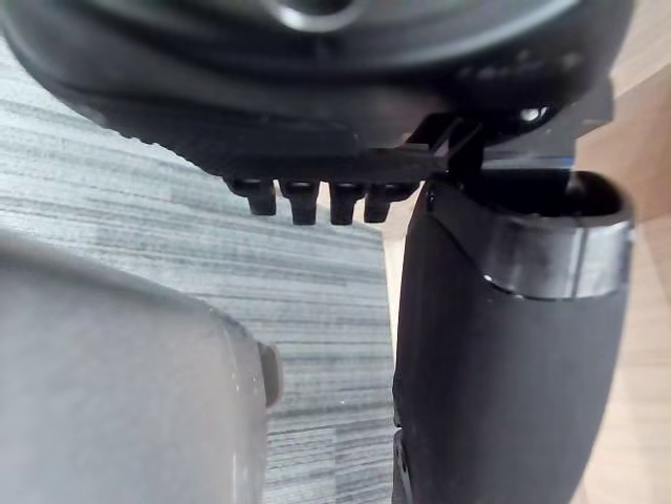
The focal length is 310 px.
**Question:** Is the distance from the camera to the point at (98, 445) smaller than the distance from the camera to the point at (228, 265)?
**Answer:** yes

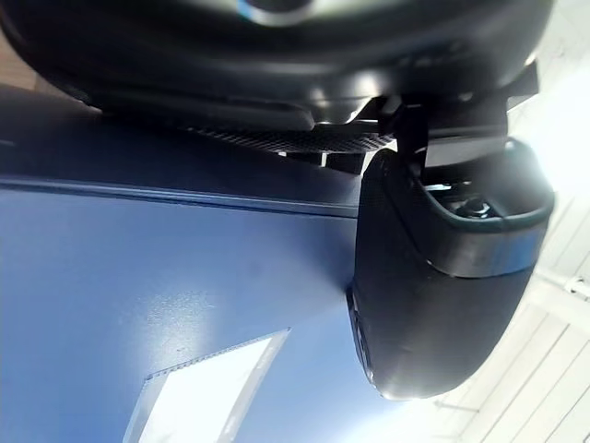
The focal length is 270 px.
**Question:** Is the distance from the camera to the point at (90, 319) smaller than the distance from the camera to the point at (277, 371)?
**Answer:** yes

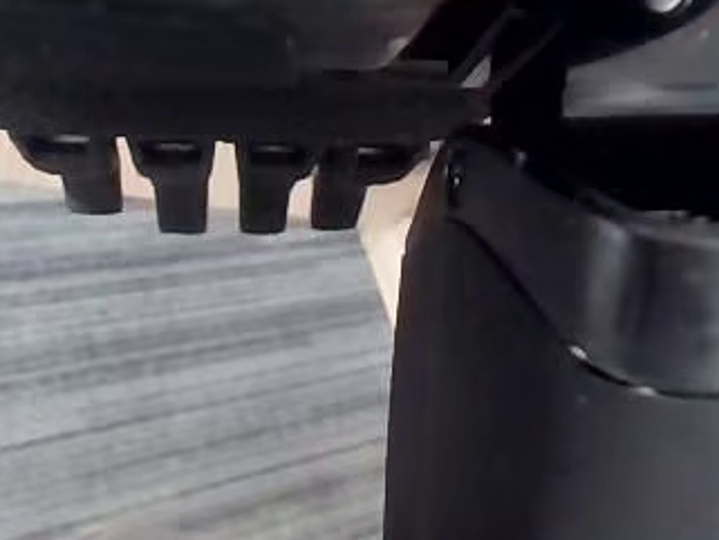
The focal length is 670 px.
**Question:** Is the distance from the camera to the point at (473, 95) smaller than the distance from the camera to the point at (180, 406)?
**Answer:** yes

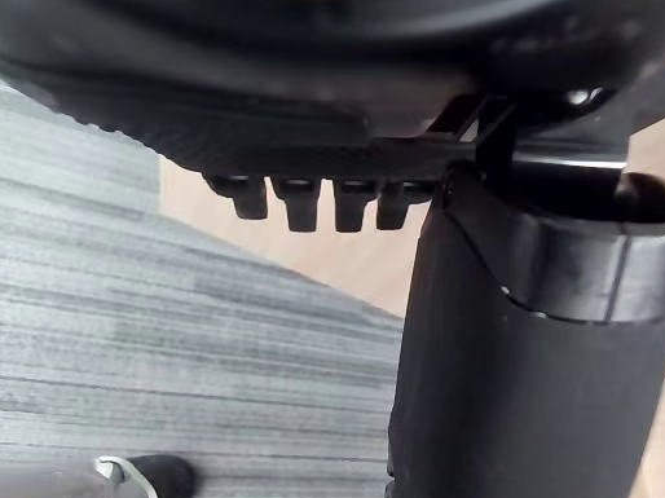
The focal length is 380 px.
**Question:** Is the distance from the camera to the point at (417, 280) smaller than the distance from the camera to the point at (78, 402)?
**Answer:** yes

